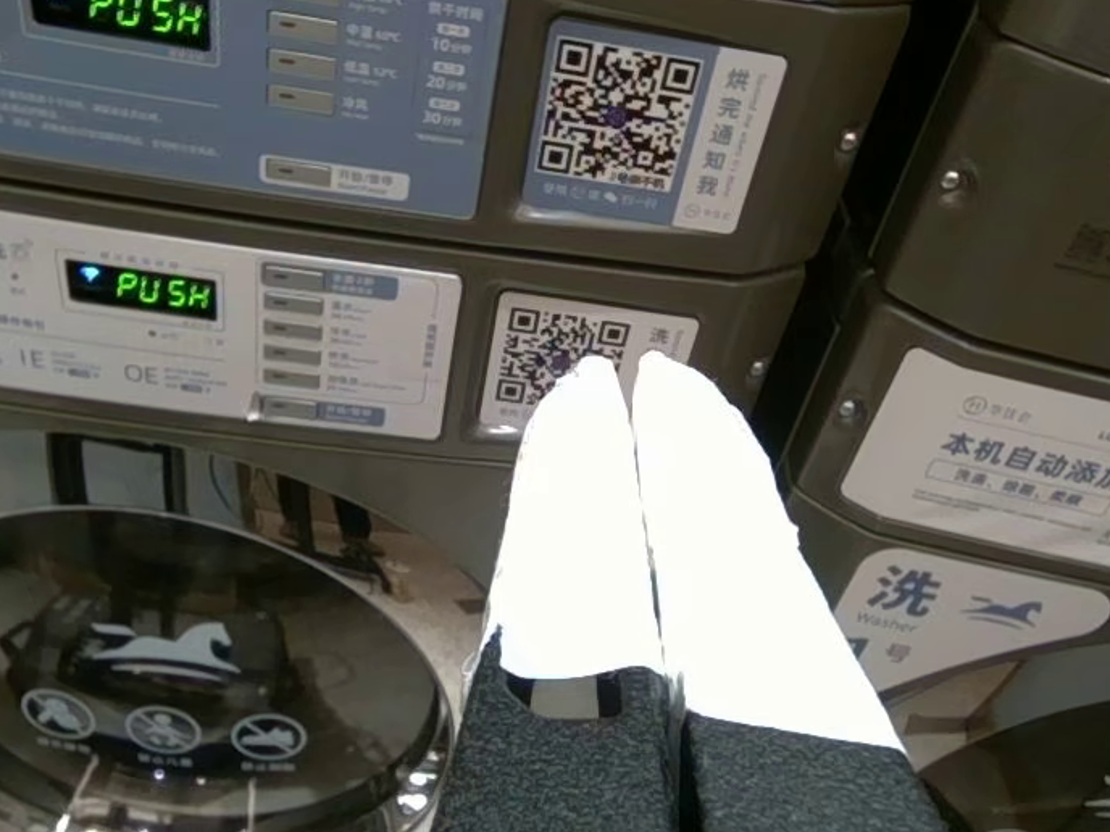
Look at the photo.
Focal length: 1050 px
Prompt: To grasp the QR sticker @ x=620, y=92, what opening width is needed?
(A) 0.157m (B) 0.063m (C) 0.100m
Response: (B)

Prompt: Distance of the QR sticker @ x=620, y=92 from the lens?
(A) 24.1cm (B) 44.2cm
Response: (B)

